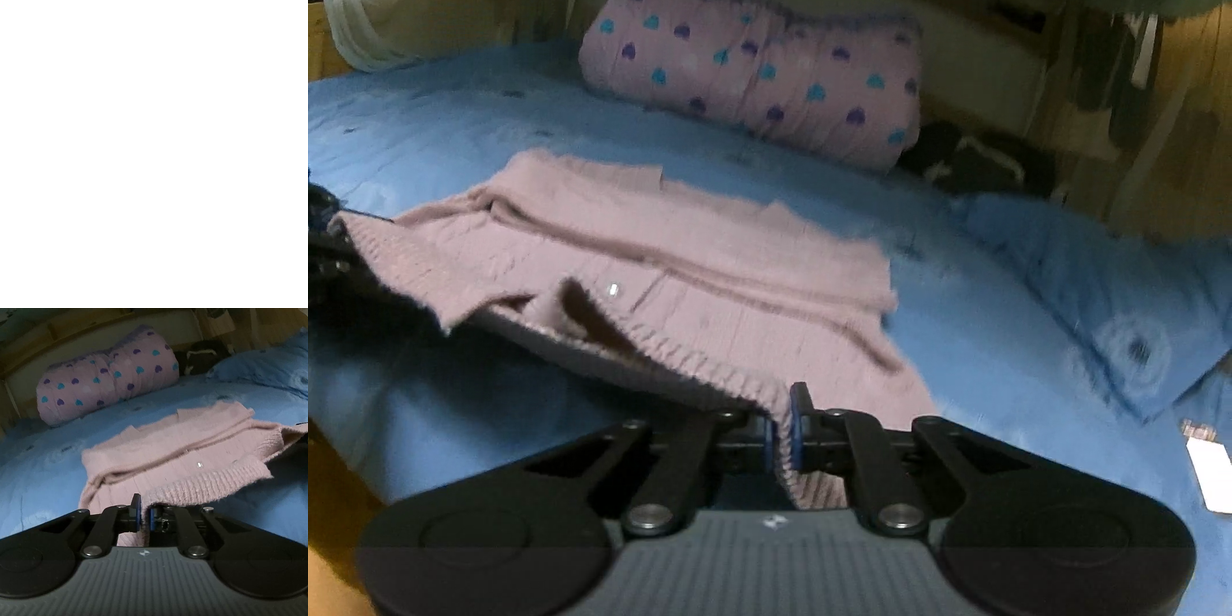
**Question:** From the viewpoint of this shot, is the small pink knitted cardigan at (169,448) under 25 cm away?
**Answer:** Nope.

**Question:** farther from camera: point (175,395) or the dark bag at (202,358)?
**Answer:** The dark bag at (202,358).

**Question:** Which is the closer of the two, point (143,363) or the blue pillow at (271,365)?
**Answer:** The blue pillow at (271,365).

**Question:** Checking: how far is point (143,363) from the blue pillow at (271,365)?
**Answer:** 65.7 cm.

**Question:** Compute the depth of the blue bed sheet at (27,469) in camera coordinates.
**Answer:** 53.9 cm.

